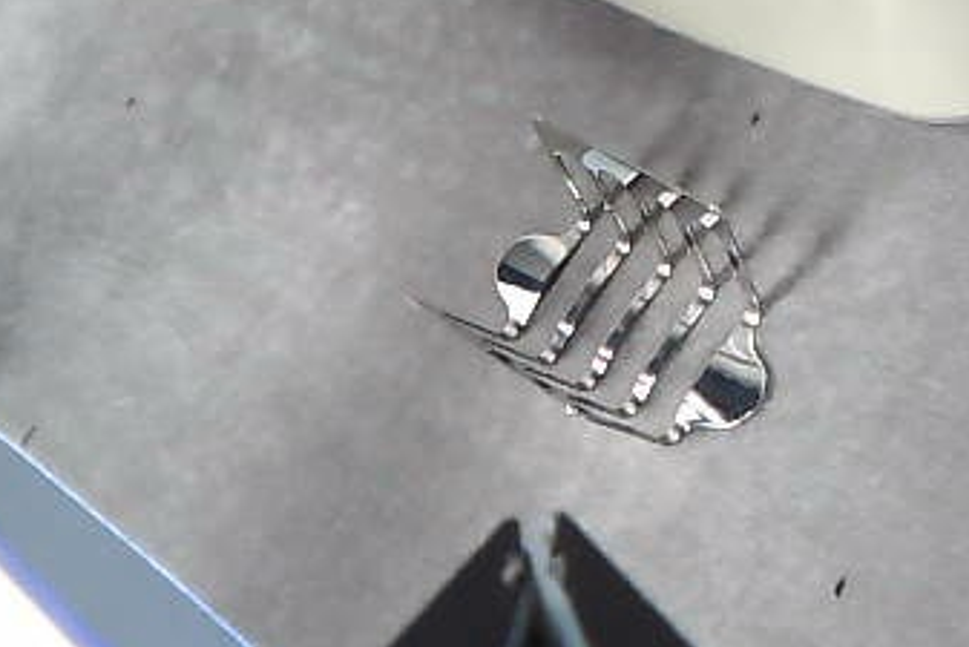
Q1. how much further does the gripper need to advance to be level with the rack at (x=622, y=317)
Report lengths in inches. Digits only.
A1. 12.3

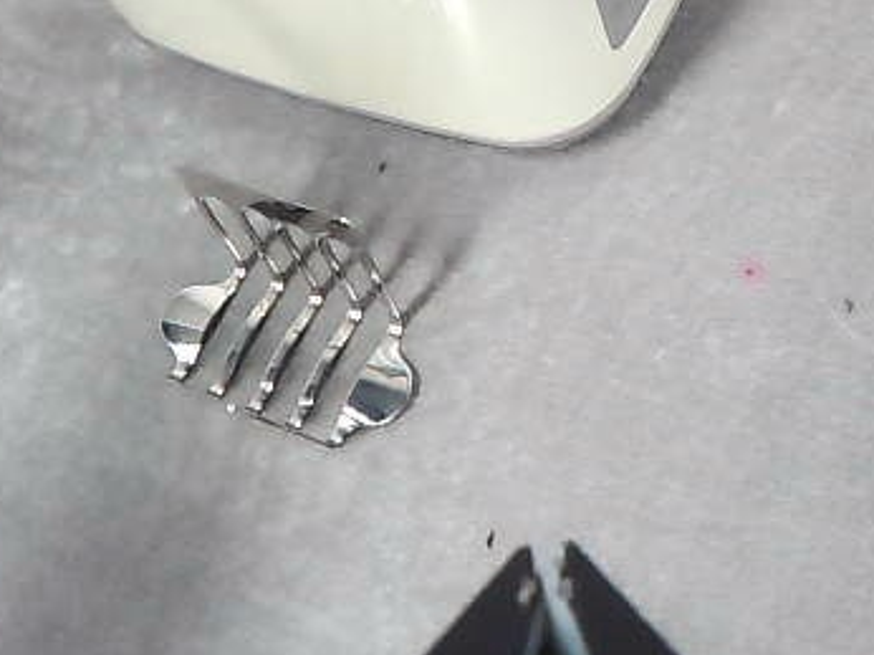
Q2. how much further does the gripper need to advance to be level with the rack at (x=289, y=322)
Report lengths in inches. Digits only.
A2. 12.4

